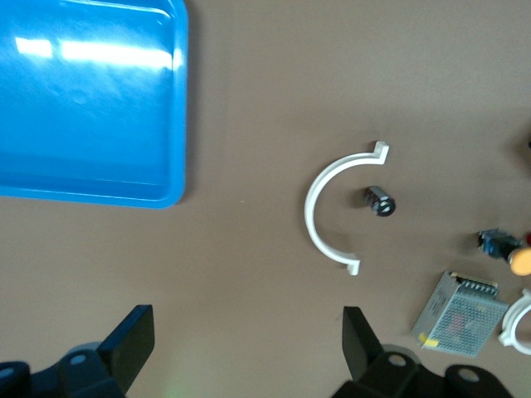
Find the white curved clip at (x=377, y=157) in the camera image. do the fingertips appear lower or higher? In the camera image, the fingertips appear lower than the white curved clip at (x=377, y=157).
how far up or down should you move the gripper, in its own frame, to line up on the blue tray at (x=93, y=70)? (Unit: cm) The TCP, moving up or down in the gripper's own frame to center on the blue tray at (x=93, y=70), needs to go 20cm up.
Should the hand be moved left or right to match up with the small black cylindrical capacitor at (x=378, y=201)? The lateral correction needed for the small black cylindrical capacitor at (x=378, y=201) is to the right.
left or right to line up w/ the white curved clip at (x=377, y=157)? With respect to the fingers, the white curved clip at (x=377, y=157) is located on the right.
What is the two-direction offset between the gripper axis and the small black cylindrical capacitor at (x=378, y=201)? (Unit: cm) Aligning the claw with the small black cylindrical capacitor at (x=378, y=201) in the gripper's frame takes 15cm right and 4cm up.
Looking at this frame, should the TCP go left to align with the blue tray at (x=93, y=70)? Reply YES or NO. YES
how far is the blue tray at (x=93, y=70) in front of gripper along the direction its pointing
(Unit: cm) In the gripper's forward direction, the gap from the tips to the blue tray at (x=93, y=70) measures 25cm.
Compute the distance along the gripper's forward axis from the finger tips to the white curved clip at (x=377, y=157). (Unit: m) Only counting the approach direction, the white curved clip at (x=377, y=157) is forward of the fingertip plane by 0.27m.
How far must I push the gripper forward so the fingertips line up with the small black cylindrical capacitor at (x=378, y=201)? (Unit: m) The gripper's remaining advance to be level with the small black cylindrical capacitor at (x=378, y=201) is 0.26m.
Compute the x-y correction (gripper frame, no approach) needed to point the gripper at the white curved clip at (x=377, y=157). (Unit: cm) To line the gripper up with the white curved clip at (x=377, y=157) in its own frame, it should move 15cm right and 10cm up.
